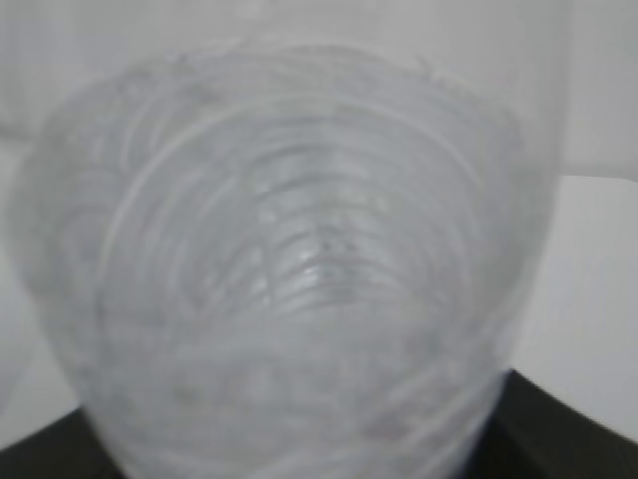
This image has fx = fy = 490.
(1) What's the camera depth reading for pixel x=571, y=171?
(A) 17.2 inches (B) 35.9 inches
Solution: A
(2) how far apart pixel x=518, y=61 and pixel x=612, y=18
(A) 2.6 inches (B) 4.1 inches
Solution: A
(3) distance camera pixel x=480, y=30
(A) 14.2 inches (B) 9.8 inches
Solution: A
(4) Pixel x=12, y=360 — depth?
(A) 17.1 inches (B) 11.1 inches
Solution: B
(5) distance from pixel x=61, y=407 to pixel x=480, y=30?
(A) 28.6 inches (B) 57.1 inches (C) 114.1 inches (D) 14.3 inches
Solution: D
